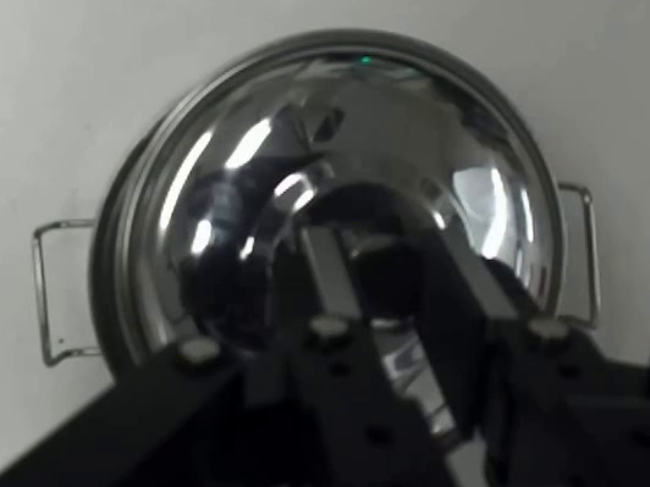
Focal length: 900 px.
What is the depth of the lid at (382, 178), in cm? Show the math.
Physical span ≈ 9.5 cm
Endpoints: (101, 216), (540, 157)
Span in the image = sqrt((540 - 101)^2 + (216 - 157)^2) = 443 px
Depth = focal length * physical span / span in the image = 900 * 9.5 / 443 = 19.3 cm
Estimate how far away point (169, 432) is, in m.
0.104
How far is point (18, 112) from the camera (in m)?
0.242
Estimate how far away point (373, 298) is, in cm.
17.1
